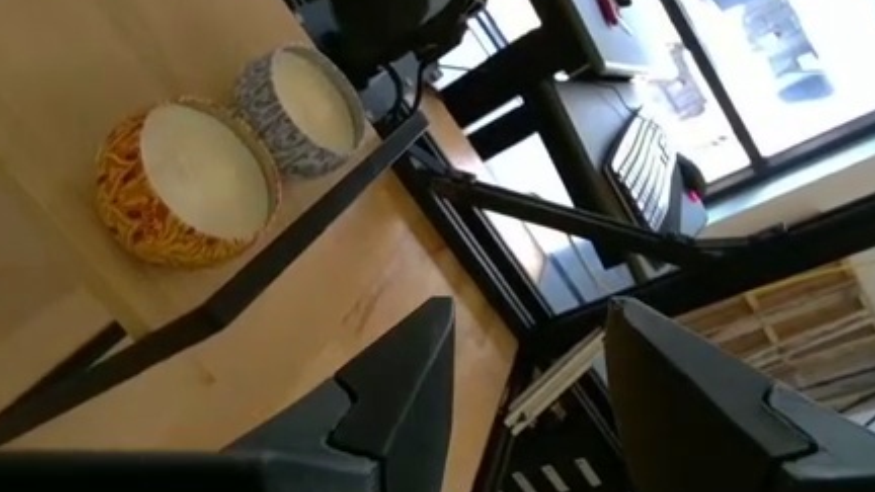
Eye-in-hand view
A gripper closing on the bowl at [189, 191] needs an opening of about 5.8 cm.
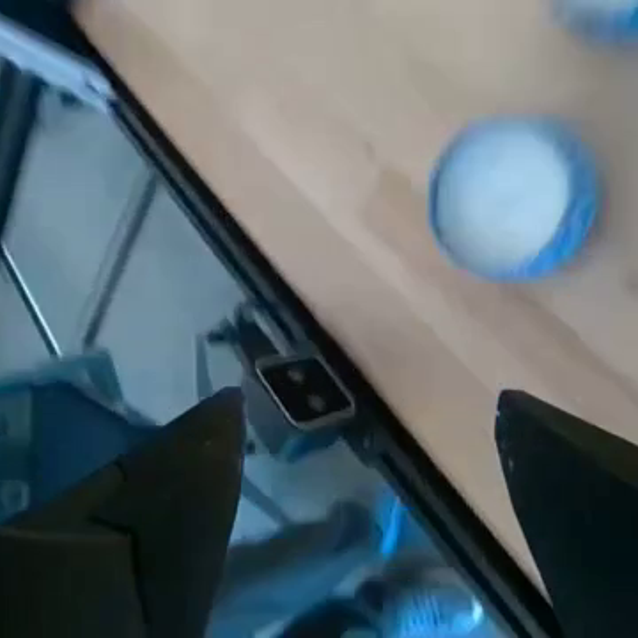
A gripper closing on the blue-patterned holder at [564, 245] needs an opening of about 6.4 cm.
